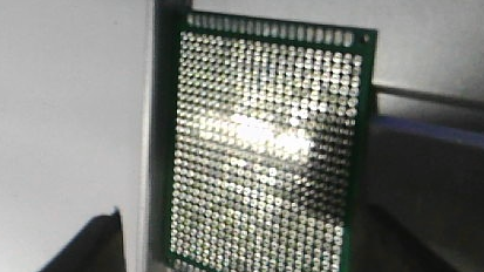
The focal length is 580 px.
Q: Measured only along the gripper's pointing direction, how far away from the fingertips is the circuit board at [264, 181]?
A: The circuit board at [264, 181] is 1.5 in ahead.
